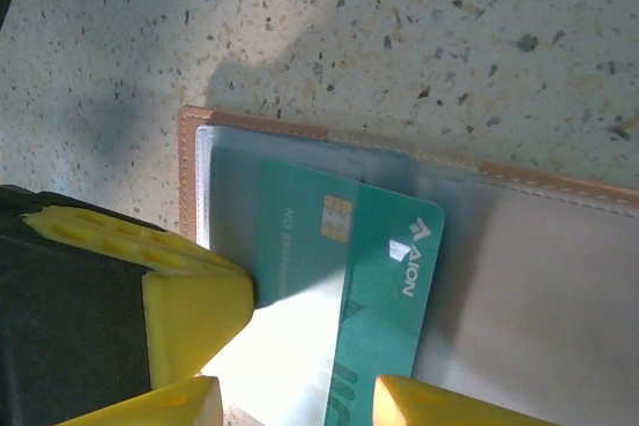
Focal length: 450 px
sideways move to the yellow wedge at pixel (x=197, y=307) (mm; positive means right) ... -25
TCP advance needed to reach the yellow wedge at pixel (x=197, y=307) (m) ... 0.026
